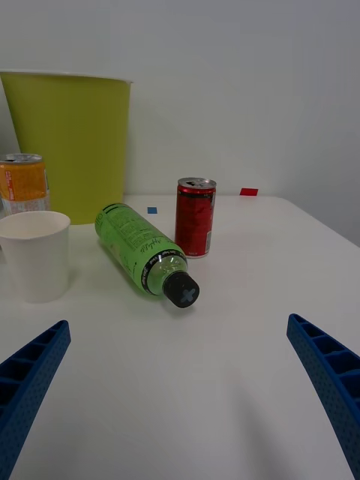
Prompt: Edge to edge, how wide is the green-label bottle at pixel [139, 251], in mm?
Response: 64 millimetres

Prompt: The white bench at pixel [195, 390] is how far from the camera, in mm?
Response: 229 millimetres

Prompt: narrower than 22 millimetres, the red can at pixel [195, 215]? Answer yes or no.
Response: No

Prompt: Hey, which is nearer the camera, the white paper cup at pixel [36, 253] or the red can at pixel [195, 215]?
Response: The white paper cup

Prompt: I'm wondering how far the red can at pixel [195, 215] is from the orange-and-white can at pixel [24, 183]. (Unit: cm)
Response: 20.6 centimetres

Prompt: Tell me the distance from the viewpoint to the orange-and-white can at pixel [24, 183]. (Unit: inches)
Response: 12.9 inches

